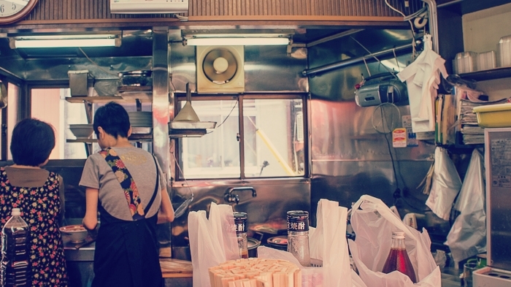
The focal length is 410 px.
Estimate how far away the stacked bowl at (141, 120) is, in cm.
374.4
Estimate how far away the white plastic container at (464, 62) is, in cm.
296.7
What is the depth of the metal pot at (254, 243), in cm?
310.9
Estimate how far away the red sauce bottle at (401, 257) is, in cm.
148.5
